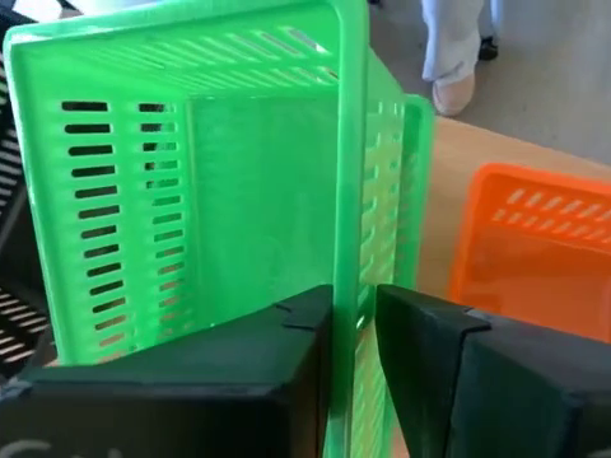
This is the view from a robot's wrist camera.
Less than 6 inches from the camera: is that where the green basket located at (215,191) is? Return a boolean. False
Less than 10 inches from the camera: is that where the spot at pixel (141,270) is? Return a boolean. True
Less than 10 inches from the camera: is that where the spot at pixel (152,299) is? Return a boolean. True
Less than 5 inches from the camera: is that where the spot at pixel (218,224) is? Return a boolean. False
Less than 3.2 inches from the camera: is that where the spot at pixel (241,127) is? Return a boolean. False
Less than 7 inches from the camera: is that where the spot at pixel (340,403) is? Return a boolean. True
